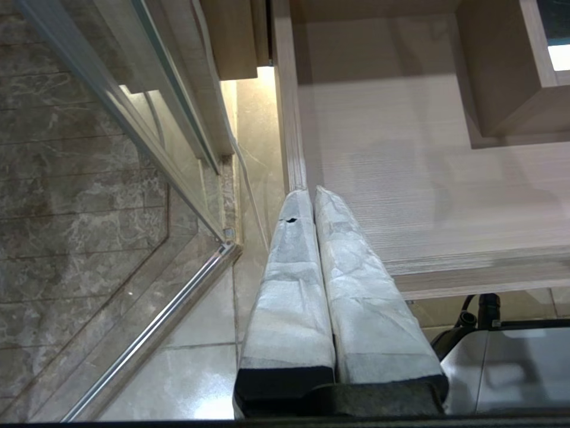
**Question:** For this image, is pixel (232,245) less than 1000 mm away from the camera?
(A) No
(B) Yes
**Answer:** (B) Yes

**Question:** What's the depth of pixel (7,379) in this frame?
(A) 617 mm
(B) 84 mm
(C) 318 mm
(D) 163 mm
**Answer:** (A) 617 mm

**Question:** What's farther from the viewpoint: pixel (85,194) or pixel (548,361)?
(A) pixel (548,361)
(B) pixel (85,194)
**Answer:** (B) pixel (85,194)

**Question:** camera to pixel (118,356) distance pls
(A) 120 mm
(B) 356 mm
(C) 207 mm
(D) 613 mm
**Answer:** (D) 613 mm

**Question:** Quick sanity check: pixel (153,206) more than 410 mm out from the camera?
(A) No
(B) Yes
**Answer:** (B) Yes

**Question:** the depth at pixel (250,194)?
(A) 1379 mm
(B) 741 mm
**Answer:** (B) 741 mm

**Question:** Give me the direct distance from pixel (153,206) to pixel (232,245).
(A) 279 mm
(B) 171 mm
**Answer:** (B) 171 mm

